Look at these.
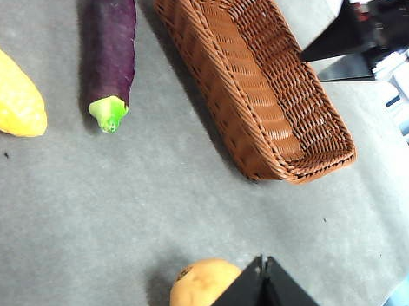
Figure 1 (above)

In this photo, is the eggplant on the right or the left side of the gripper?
left
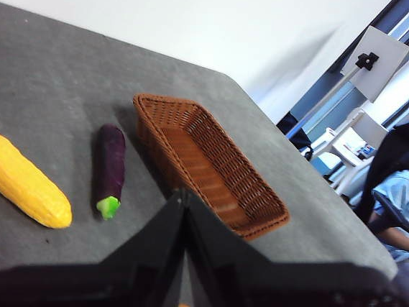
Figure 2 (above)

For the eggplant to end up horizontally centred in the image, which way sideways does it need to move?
right
